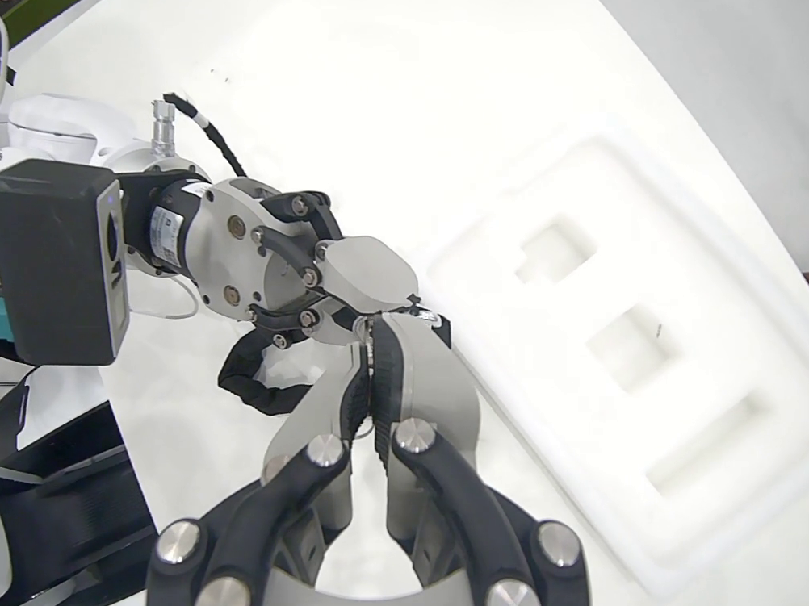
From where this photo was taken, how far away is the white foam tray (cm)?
27.1
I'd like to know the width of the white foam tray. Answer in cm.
20.7
